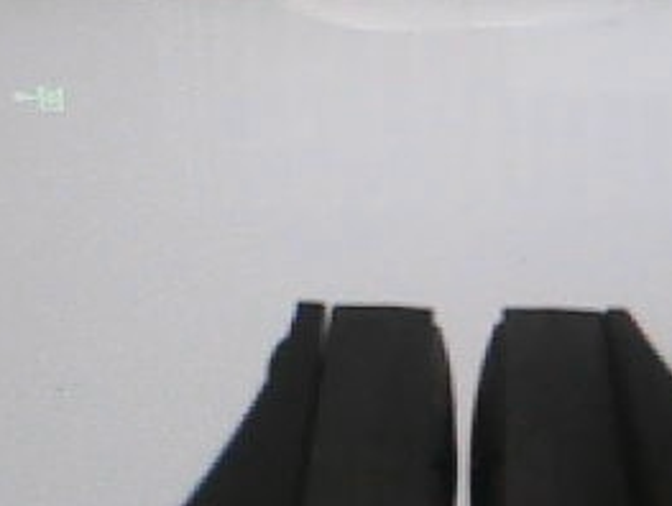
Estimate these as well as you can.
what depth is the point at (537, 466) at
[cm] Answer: Roughly 9.2 cm from the viewpoint.
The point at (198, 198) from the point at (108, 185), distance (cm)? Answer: 4.7 cm
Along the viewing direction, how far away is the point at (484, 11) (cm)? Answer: Around 81.1 cm.
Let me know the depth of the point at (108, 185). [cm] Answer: It's 60.2 cm away.
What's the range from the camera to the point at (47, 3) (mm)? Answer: I'd say 834 mm.
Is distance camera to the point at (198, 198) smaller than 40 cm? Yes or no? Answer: No
